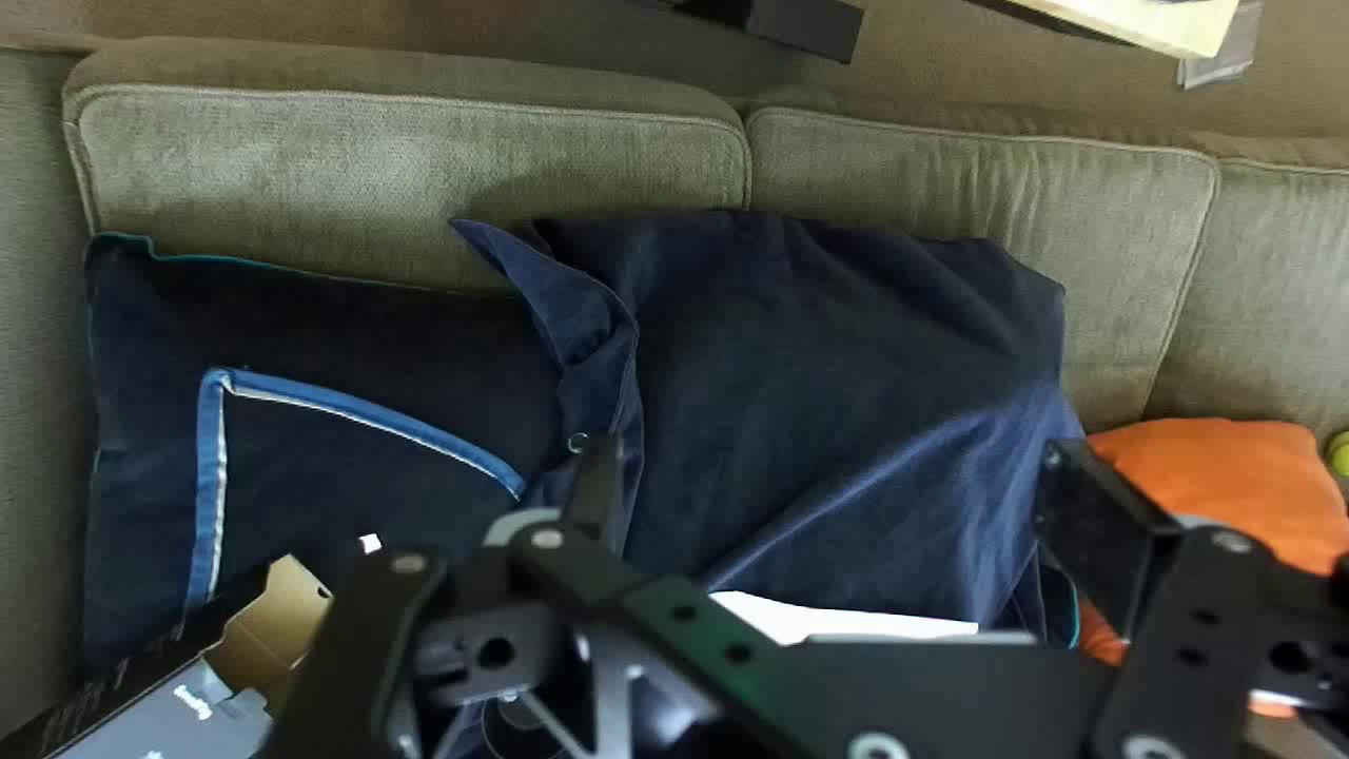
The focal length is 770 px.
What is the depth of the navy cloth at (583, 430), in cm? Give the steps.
Actual size: about 78.9 cm
Edges: (101, 445), (1073, 416)
Size in the image = sqrt((1073 - 101)^2 + (445 - 416)^2) = 972 px
Distance = focal length * actual size / size in the image = 770 * 78.9 / 972 = 62.5 cm
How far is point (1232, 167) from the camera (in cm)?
87.6
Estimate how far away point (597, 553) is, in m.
0.112
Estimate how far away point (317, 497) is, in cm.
60.3
